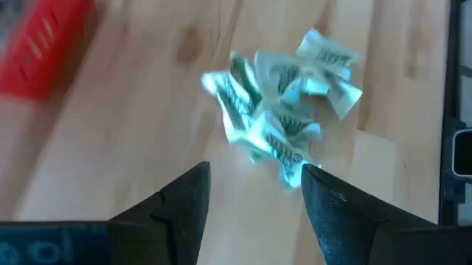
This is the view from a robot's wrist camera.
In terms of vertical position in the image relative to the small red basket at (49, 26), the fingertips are further down.
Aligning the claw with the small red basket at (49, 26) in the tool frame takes 4.9 inches left and 2.7 inches up.
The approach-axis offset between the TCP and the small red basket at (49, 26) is 2.4 inches.
